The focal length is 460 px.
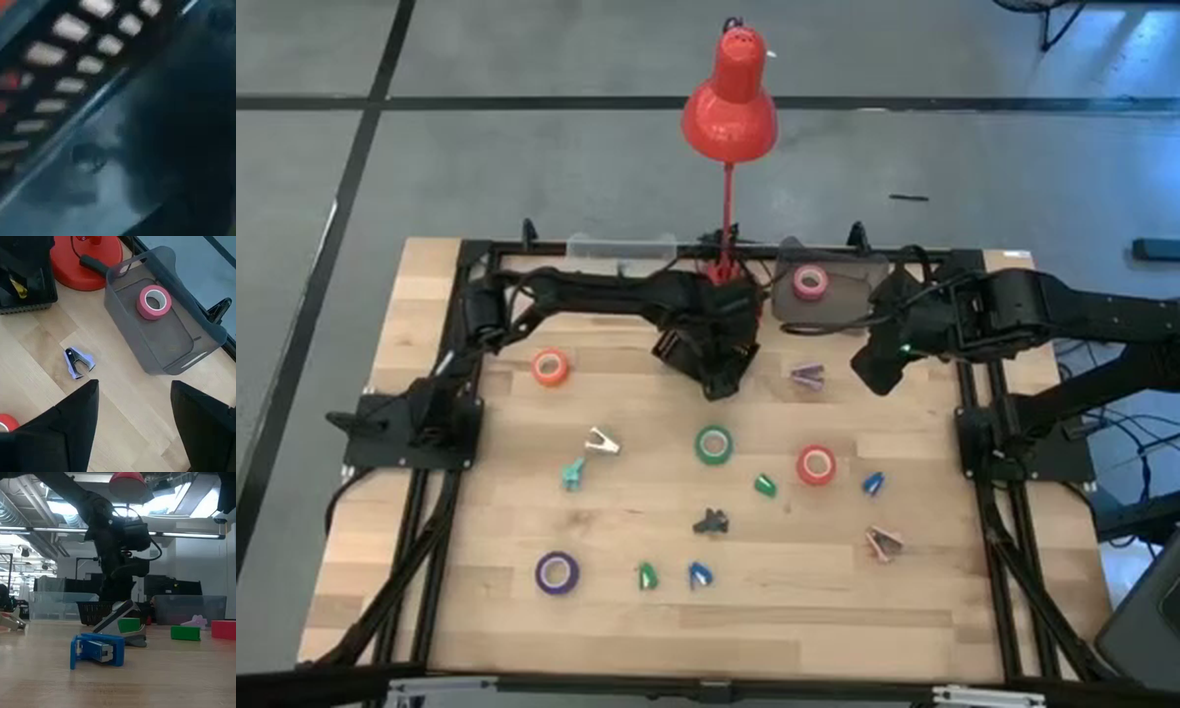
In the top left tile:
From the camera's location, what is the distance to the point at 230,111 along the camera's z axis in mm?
124

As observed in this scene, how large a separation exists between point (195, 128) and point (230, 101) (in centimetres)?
1.2

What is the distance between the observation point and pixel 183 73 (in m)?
0.125

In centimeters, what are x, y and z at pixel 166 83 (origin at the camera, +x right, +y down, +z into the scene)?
(1.3, -0.9, 12.6)

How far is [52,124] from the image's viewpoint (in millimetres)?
126

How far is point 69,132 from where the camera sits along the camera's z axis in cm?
13.2

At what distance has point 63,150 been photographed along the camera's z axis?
0.134m

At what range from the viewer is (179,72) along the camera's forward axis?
12.5 cm

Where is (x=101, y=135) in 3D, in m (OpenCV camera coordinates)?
(-0.004, 0.005, 0.131)

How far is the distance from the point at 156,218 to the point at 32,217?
7.5 centimetres

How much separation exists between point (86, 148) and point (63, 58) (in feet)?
0.129

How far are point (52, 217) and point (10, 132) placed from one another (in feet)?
0.118

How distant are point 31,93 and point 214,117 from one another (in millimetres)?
50

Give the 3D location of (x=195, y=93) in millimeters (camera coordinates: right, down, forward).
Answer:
(22, -7, 125)

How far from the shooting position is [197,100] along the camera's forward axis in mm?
125

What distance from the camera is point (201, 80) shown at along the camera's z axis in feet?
0.407

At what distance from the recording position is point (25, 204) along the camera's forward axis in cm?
13.7
